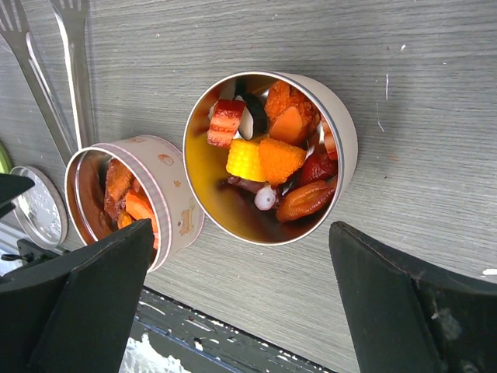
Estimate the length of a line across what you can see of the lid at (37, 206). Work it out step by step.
Real span: about 14.1 cm
Edges: (16, 167), (59, 244)
Span in the image = sqrt((59 - 16)^2 + (244 - 167)^2) = 88 px
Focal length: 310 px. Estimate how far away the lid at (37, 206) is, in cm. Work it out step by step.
Depth = focal length * real span / span in the image = 310 * 14.1 / 88 = 49.7 cm
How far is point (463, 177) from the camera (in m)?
0.199
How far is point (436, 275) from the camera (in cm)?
7.9
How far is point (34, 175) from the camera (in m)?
0.460
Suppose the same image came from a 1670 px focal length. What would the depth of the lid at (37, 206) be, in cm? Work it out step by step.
Depth = focal length * real span / span in the image = 1670 * 14.1 / 88 = 267.6 cm
